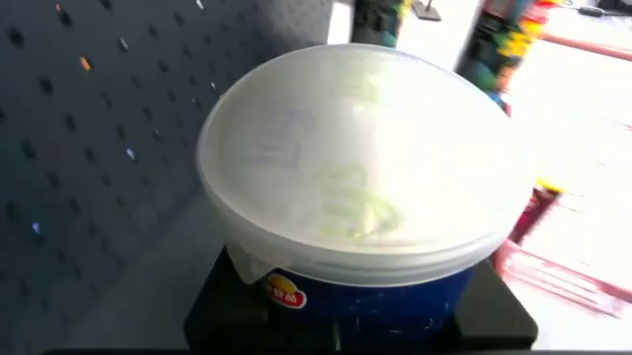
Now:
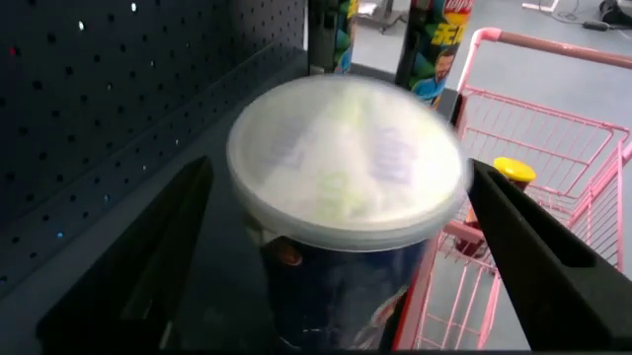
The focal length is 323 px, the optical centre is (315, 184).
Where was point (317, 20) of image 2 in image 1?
[364, 21]
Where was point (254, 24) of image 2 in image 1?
[286, 22]
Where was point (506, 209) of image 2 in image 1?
on the gripper
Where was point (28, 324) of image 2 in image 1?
out of view
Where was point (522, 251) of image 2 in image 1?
on the gripper
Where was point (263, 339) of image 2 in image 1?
out of view
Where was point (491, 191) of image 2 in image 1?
on the gripper
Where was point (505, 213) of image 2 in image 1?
on the gripper
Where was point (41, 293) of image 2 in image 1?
out of view
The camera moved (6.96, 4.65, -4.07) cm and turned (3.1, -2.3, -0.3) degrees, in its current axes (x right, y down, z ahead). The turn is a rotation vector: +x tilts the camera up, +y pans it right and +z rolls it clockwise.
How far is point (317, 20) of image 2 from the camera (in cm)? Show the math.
In image 1: (364, 21)
Lens distortion: small
Corrected for the turn = (364, 21) rotated by (-3.1, 2.3, 0.3) degrees = (377, 42)
Disparity in x = 377 - 317 = 60 px
Pixels from centre = 377 - 315 = 62 px
Depth = (focal length * move right - pixels from centre * move ahead) / disparity = (323 * 6.96 - 62 * (-4.07)) / 60 = (2248.08 - (-252.34)) / 60 = 2500.42 / 60 = 41.7 cm
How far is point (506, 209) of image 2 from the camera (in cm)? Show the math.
In image 1: it moves with the camera, so can't triangulate
Depth by eye: about 10.0 cm
